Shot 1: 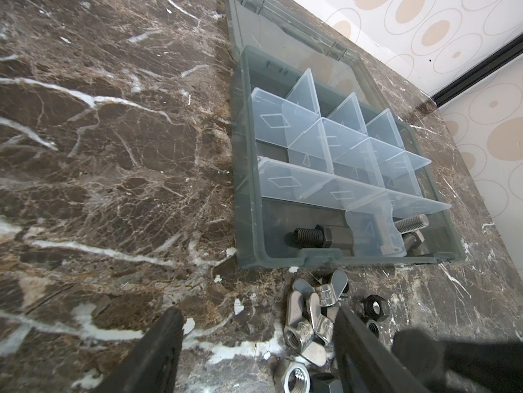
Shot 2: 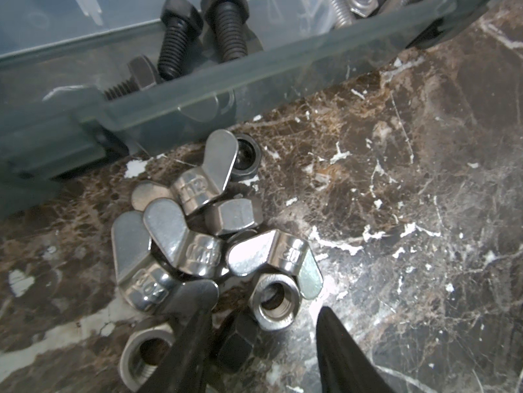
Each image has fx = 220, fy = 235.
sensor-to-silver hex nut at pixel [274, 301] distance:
11 centimeters
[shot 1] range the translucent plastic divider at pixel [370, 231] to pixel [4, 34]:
35 centimeters
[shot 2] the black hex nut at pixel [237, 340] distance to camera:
9 centimeters
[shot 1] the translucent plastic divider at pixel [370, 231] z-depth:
24 centimeters
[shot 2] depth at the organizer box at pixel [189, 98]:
7 centimeters
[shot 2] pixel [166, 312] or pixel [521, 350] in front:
pixel [166, 312]
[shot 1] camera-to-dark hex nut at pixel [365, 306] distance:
23 centimeters
